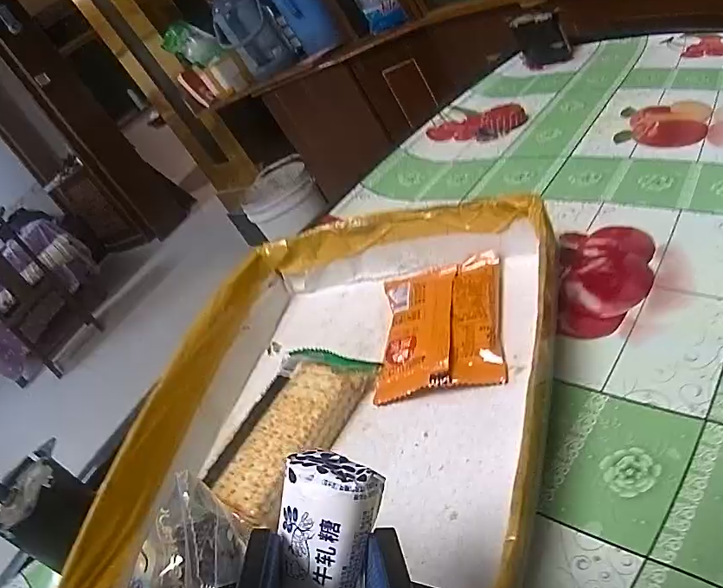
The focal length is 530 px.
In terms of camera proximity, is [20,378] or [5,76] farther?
[5,76]

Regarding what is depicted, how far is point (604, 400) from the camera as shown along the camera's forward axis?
0.629 ft

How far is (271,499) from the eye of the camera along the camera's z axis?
0.698 ft

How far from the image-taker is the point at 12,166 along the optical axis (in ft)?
12.75

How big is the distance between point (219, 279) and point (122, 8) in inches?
53.25

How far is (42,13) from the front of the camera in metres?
3.07

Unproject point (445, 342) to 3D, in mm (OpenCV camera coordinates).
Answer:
(38, 21, 238)

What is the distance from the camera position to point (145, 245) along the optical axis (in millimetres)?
3679

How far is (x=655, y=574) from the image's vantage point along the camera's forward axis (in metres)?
0.13

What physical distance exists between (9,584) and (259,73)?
1663mm

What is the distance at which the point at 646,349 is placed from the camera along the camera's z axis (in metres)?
0.20

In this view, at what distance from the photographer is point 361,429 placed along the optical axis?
23.8 centimetres

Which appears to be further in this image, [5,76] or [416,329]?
[5,76]

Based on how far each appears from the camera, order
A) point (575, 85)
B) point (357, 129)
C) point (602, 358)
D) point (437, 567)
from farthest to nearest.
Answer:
point (357, 129) → point (575, 85) → point (602, 358) → point (437, 567)

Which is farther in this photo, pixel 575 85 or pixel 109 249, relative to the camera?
pixel 109 249

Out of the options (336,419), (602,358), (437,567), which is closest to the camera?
(437,567)

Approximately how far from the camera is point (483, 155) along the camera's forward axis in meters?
0.41

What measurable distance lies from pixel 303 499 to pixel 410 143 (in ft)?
1.33

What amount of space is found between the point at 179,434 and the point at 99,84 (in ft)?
13.38

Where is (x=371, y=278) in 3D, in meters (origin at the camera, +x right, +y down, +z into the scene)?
(0.006, -0.010, 0.324)

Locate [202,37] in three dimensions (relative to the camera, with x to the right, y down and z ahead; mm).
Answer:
(-553, -985, 1768)

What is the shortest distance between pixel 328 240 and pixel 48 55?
3814 mm

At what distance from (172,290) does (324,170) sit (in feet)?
4.34
